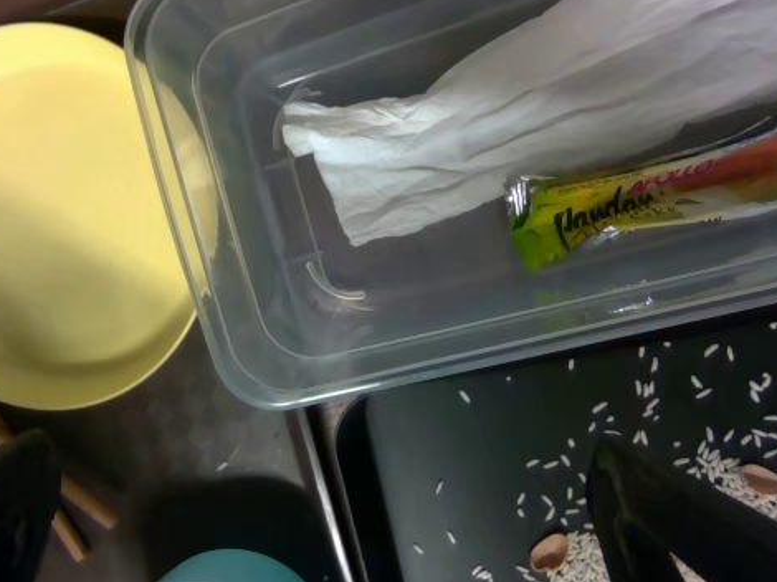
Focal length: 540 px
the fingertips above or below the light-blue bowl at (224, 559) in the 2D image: above
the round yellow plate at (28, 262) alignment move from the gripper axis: left by 15.2 centimetres, down by 3.5 centimetres
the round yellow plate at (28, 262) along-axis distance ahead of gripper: 18.7 centimetres
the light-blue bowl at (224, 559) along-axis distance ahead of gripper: 11.3 centimetres
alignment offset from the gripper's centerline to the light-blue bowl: left by 4.7 centimetres, down by 16.5 centimetres
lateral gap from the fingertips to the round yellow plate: left by 15.2 centimetres
